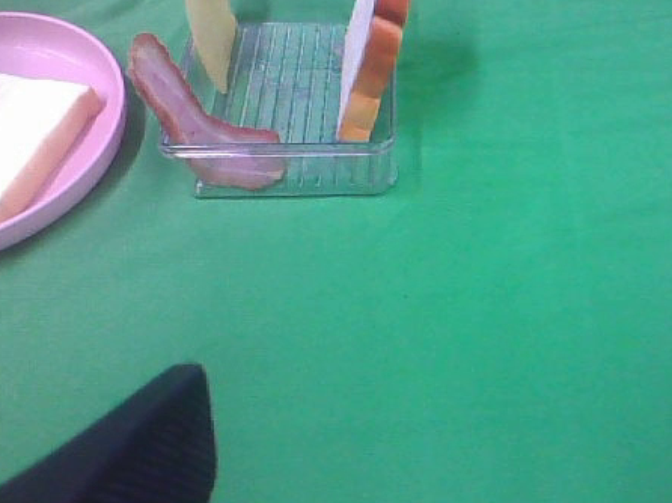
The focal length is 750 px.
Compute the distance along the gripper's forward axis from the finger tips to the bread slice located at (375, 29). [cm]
32.6 cm.
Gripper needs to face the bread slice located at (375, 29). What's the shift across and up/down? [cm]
Left 3.3 cm and up 1.8 cm.
